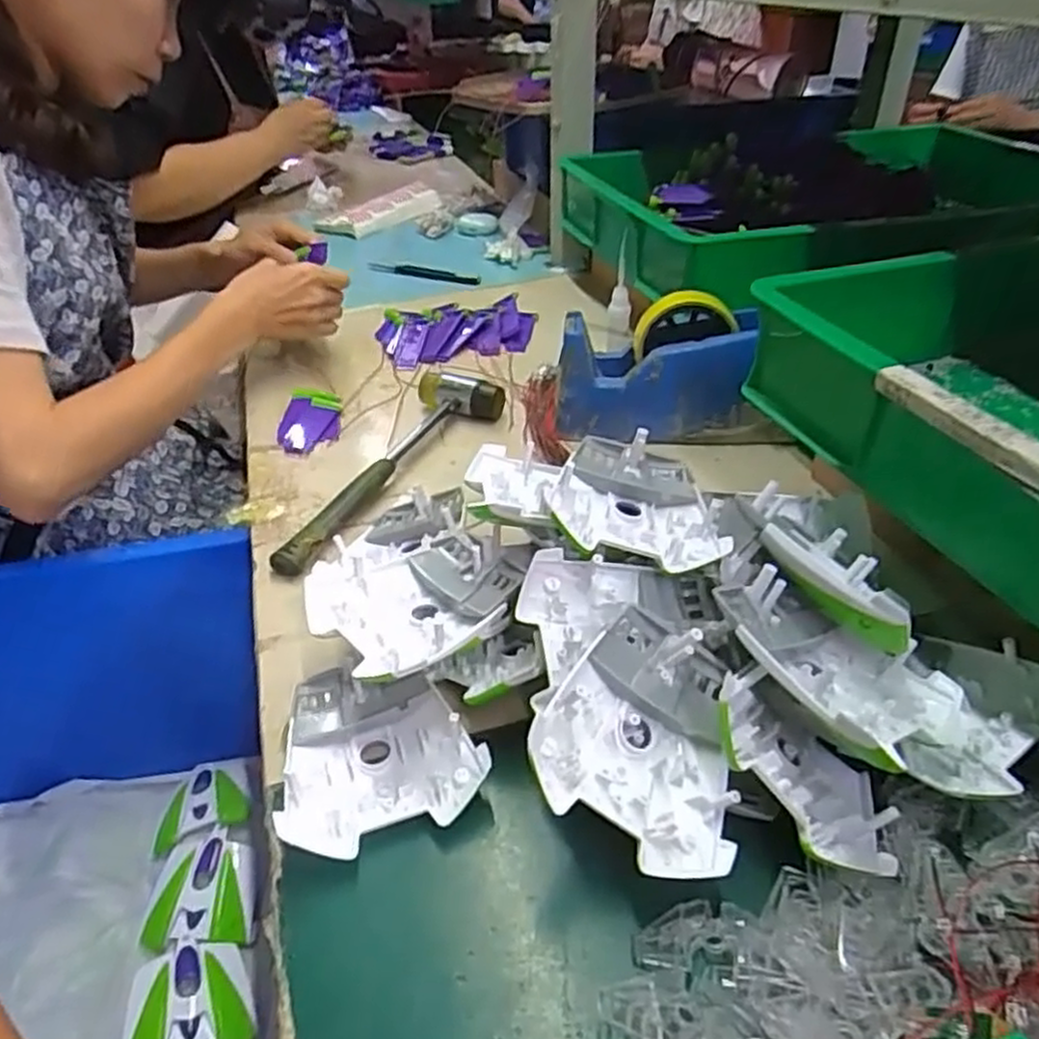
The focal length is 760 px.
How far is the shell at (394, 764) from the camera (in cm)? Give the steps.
Edge pixels: (283, 765), (491, 764)
True span ≈ 11.0 cm
Apparent span = √((491 − 283)² + (765 − 764)²) = 208 px
Depth = focal length × true span / apparent span = 760 × 11.0 / 208 = 40.2 cm
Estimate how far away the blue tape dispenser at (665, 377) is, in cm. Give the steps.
Edge pixels: (558, 363), (754, 359)
True span ≈ 16.9 cm
Apparent span = √((754 − 558)² + (363 − 359)²) = 196 px
Depth = focal length × true span / apparent span = 760 × 16.9 / 196 = 65.5 cm
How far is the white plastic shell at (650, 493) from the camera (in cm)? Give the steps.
Edge pixels: (580, 443), (716, 561)
True span ≈ 10.6 cm
Apparent span = √((716 − 580)² + (561 − 443)²) = 180 px
Depth = focal length × true span / apparent span = 760 × 10.6 / 180 = 44.8 cm
